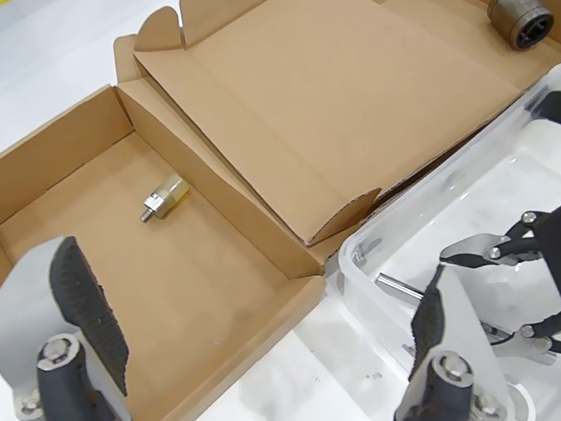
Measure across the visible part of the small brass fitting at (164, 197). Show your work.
Real size ≈ 6.1 cm
Opposite edges: (141, 221), (183, 179)
Apparent size = √((183 - 141)² + (221 - 179)²) = 59 px
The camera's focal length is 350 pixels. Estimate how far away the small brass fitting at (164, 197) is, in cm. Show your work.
Depth = focal length × real size / apparent size = 350 × 6.1 / 59 = 36.2 cm
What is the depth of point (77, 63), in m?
1.62
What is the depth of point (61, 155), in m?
0.38
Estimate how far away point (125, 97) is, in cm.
37.7
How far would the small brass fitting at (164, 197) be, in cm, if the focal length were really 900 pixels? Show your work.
Depth = focal length × real size / apparent size = 900 × 6.1 / 59 = 93.1 cm
